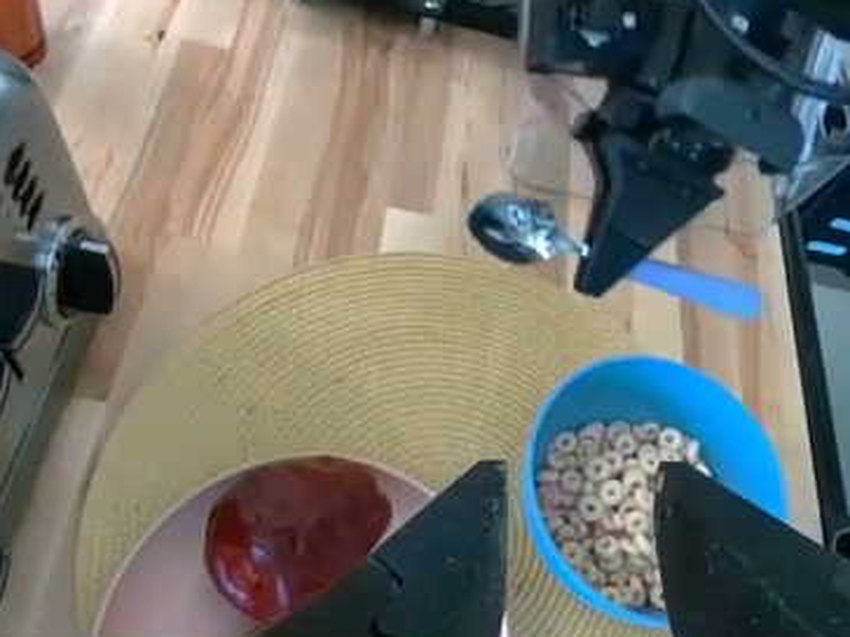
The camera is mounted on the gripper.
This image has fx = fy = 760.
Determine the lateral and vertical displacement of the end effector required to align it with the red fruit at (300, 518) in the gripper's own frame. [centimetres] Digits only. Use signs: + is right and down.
-11, +13
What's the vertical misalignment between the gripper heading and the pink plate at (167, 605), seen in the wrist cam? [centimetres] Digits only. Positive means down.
+18
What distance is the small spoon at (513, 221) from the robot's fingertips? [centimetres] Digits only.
27
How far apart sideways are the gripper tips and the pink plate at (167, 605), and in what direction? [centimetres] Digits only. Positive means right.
-18
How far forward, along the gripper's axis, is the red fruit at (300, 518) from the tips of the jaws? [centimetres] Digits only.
20
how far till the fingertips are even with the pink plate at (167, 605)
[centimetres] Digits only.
21
